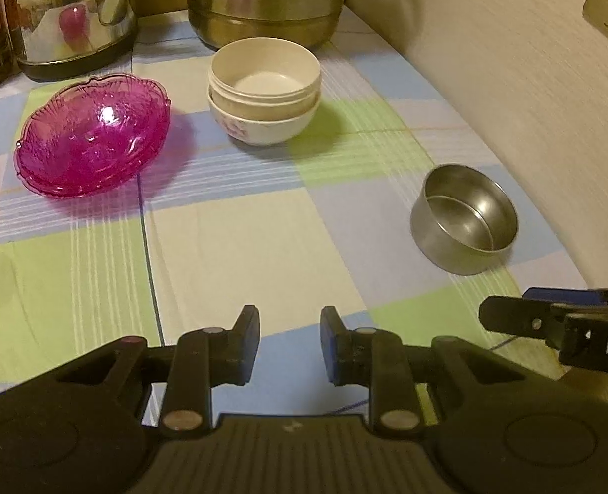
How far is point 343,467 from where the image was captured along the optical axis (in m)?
0.051

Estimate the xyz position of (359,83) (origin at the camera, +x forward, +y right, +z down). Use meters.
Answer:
(0.517, 0.086, -0.244)

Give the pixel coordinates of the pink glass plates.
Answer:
(95, 141)

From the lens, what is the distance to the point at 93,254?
30.7 centimetres

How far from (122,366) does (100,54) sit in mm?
556

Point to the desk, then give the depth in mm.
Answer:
[252, 228], 349 mm

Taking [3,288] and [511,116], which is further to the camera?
[511,116]

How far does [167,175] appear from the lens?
0.369 metres

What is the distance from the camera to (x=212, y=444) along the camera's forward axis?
0.055 meters

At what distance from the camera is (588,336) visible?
108 mm

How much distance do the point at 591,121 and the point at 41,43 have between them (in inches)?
29.38

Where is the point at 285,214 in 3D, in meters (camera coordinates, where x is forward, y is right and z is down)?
(0.363, -0.018, -0.032)

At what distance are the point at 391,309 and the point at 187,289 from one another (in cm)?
17.8

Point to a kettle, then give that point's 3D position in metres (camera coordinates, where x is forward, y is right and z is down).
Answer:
(75,4), at (0.364, -0.322, -0.338)

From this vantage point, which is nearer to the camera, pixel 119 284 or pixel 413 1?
pixel 119 284

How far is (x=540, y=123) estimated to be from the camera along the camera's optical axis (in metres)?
0.393

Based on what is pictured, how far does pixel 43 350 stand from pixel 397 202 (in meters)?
0.378

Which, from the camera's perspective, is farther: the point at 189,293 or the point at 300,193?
the point at 300,193

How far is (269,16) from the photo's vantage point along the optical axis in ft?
1.443

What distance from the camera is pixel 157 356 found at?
0.306 ft
